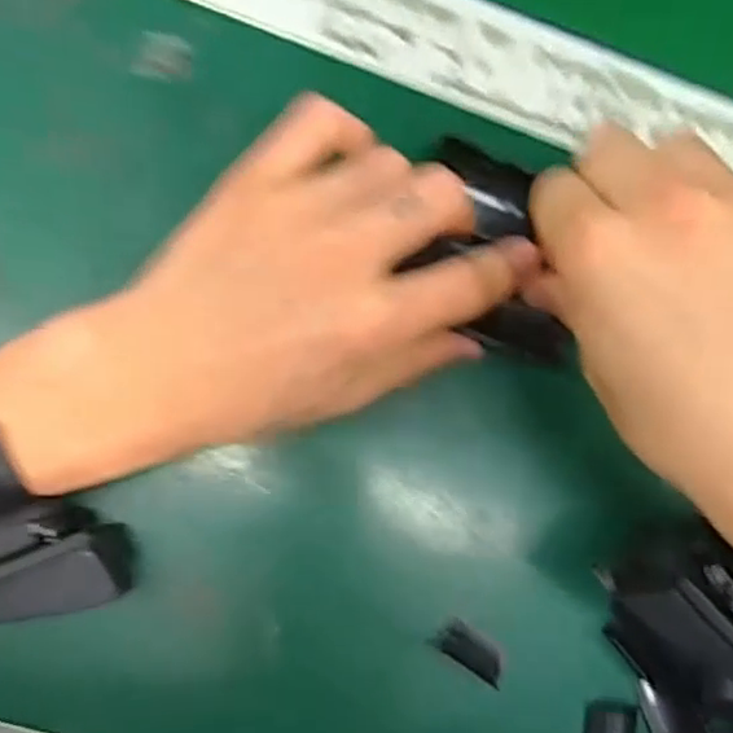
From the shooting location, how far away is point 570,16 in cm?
49.9

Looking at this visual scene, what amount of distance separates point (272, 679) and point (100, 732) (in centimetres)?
8.0

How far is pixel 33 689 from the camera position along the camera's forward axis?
30.2 centimetres

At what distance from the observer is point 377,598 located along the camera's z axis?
14.13 inches

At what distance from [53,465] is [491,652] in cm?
19.3

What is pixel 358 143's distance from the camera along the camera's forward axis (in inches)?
11.22

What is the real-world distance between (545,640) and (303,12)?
28.2 cm

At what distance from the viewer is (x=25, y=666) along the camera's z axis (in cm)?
30.3

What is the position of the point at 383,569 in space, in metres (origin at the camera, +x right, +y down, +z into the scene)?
(0.008, 0.100, 0.359)

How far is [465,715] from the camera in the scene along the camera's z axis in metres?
0.337

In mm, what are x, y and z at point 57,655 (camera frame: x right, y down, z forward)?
(-130, 123, 307)

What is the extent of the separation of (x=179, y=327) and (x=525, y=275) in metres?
0.132

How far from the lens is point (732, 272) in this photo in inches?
9.35

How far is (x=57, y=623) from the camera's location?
311 mm

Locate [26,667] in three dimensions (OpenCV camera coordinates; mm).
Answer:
(-142, 127, 303)

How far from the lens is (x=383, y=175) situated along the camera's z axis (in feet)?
0.887
